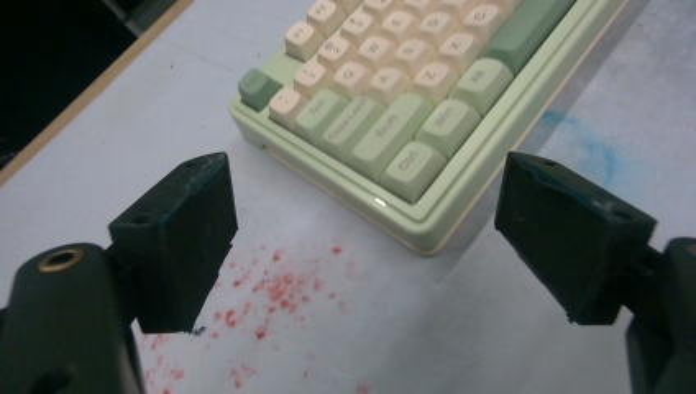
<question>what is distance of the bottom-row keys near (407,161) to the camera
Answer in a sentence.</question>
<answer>From the lens, the bottom-row keys near (407,161) are about 13.8 centimeters away.</answer>
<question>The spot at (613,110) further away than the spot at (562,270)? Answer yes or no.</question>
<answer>Yes.</answer>
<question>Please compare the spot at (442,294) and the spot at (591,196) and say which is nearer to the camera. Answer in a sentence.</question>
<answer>Of the spot at (442,294) and the spot at (591,196), nearest the camera position is the spot at (591,196).</answer>
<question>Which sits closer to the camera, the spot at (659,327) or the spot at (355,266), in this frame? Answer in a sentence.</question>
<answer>Of the spot at (659,327) and the spot at (355,266), nearest the camera position is the spot at (659,327).</answer>
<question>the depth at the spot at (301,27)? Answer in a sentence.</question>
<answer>By my estimate, the spot at (301,27) is 19.6 centimeters from the camera.</answer>
